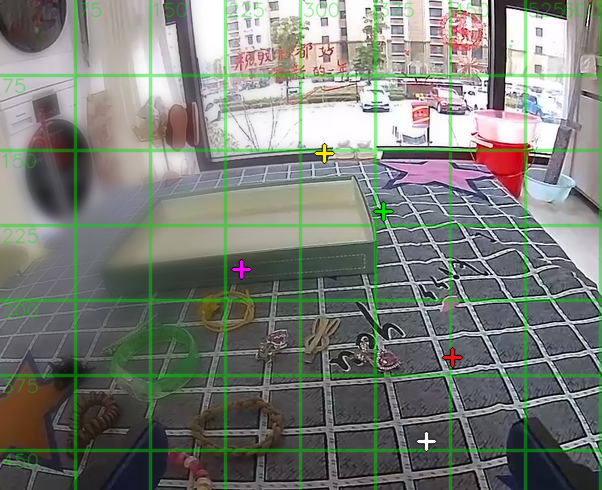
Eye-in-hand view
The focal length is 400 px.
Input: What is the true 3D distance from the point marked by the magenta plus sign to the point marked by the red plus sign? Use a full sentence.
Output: The estimated distance from the point marked by the red plus sign to the point marked by the magenta plus sign is 8.3 in.
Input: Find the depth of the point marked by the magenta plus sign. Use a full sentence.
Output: In this image, the depth of the point marked by the magenta plus sign is roughly 15.2 in.
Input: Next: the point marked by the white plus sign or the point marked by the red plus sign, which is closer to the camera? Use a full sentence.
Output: The point marked by the white plus sign and the point marked by the red plus sign differ in depth, and the closer of them is the point marked by the white plus sign.
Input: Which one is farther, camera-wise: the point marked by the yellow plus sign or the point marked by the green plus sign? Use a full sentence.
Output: Between the point marked by the yellow plus sign and the point marked by the green plus sign, the object deeper in the scene is the point marked by the yellow plus sign.
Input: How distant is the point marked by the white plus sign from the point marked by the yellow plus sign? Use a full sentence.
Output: Going straight from the point marked by the yellow plus sign to the point marked by the white plus sign covers 85.9 in.
